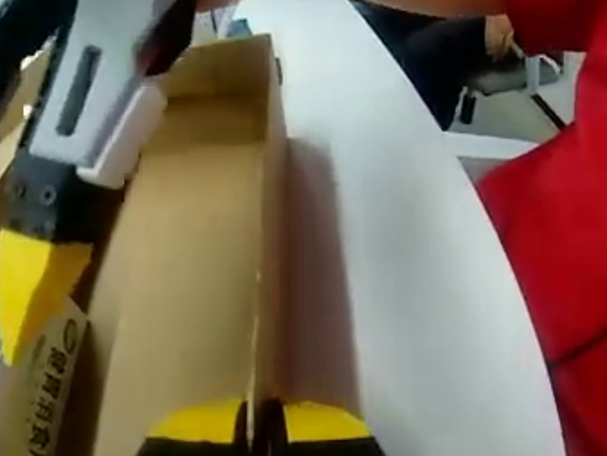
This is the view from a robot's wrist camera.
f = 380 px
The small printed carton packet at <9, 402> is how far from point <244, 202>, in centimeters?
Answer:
19.2 centimeters
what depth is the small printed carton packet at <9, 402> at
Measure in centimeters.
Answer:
12.0 centimeters
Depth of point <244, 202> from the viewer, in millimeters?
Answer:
259 millimeters
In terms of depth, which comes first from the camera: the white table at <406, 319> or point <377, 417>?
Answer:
point <377, 417>
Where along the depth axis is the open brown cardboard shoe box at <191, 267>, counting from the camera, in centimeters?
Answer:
22.5 centimeters
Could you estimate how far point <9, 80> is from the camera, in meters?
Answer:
0.102 meters
